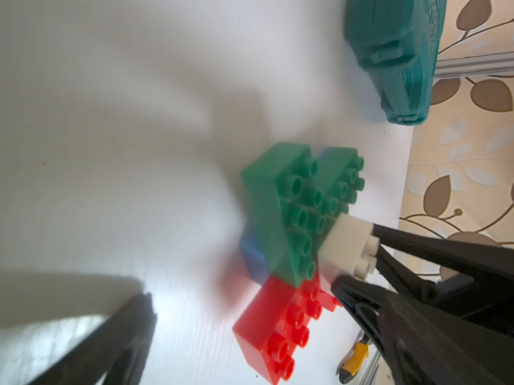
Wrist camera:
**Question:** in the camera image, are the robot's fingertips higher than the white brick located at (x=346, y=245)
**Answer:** No.

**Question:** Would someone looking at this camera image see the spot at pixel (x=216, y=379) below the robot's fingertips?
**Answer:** Yes.

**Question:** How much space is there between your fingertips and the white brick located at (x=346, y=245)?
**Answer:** 57 mm.

